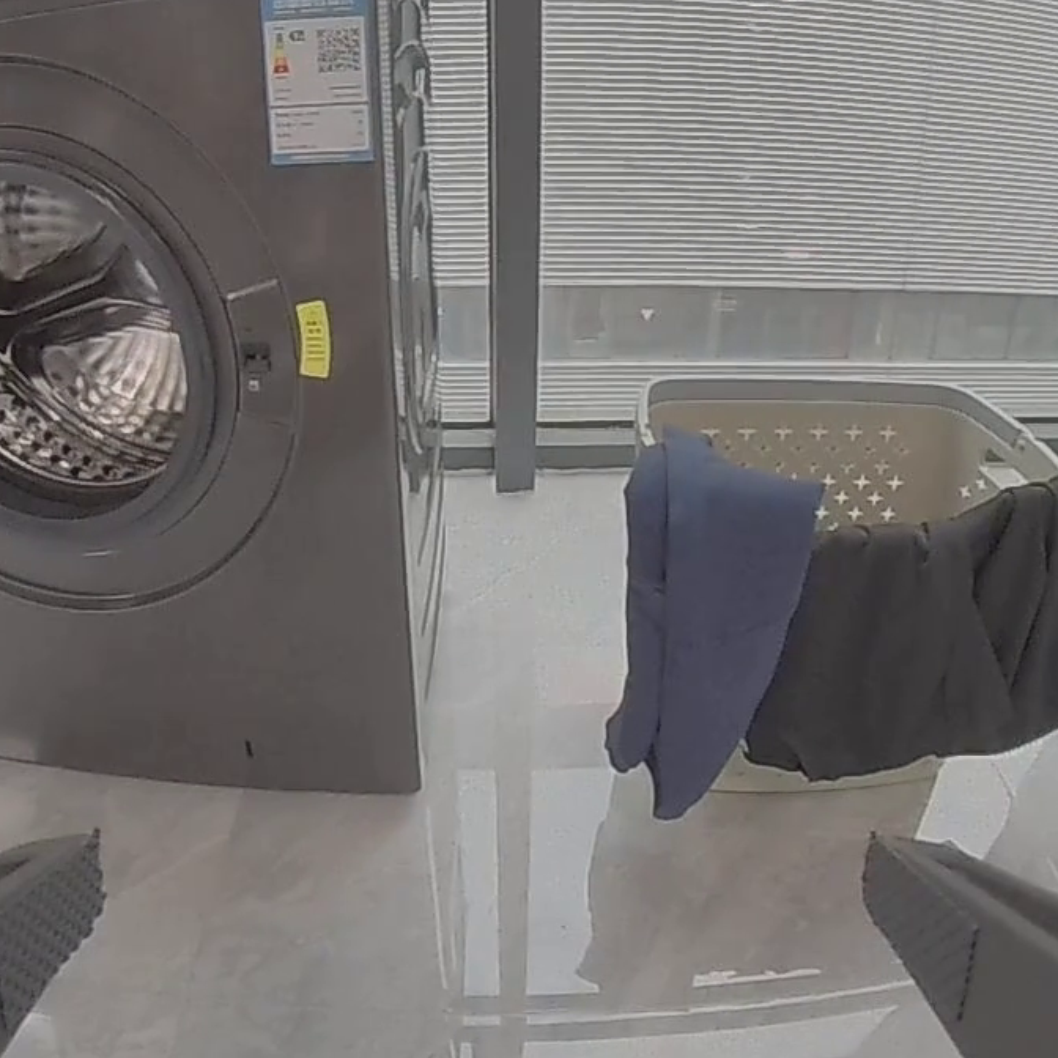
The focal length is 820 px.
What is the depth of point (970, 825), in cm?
68.8
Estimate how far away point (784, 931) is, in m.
0.614
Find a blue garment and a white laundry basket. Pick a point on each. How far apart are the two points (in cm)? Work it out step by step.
Blue garment: at (717, 539), depth ≈ 57.8 cm
White laundry basket: at (906, 455), depth ≈ 83.2 cm
Difference in the image plane ≈ 30.5 cm
Depth difference = 83.2 - 57.8 = 25.4 cm
Total distance = sqrt(difference in the image plane^2 + depth difference^2) = sqrt(30.5^2 + 25.4^2) = 39.7 cm
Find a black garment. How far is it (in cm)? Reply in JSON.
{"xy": [958, 632], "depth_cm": 59.3}
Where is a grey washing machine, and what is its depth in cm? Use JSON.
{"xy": [66, 128], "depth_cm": 50.9}
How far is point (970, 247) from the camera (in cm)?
130.4
